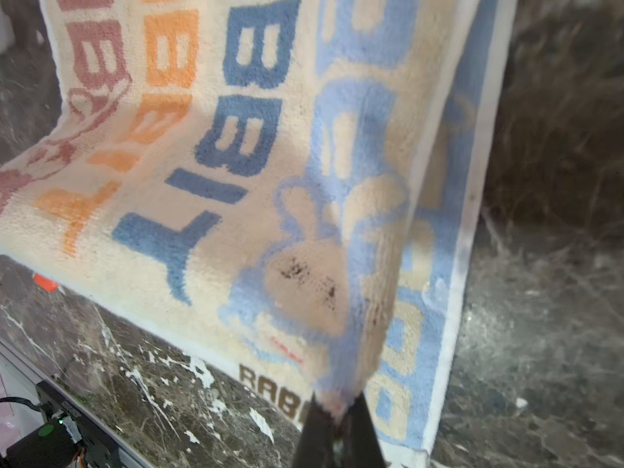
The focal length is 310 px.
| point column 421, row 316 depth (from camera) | 150 mm |
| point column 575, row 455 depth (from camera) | 131 mm |
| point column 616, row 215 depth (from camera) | 101 mm |
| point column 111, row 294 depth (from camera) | 133 mm |
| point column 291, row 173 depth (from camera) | 120 mm |
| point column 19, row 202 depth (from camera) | 162 mm |
